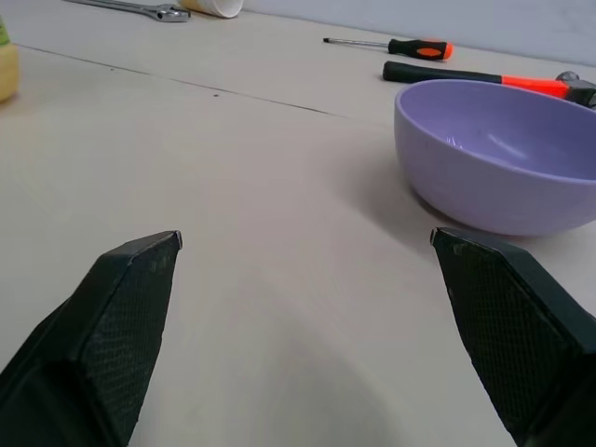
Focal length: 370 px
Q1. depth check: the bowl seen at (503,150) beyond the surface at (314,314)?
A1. yes

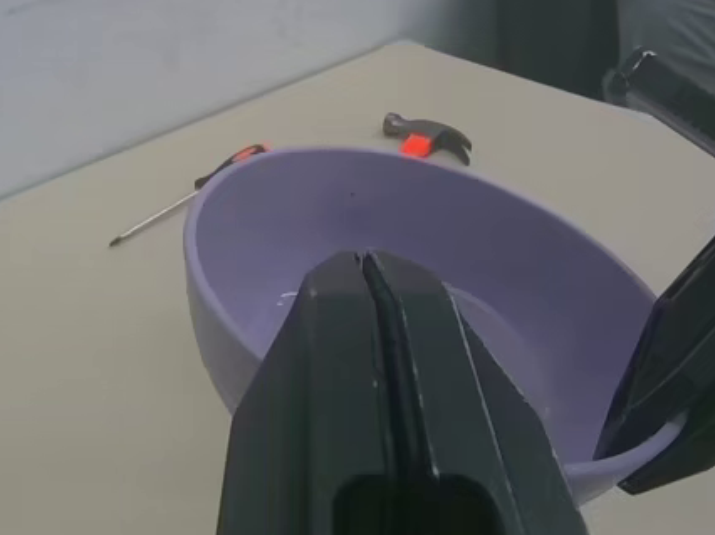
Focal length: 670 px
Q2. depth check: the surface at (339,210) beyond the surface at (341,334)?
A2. yes

